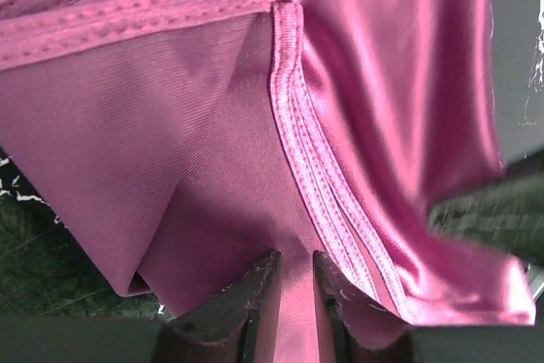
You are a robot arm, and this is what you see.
Is the fingertip distance to the cloth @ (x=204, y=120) shorter than 4 cm? True or false?

false

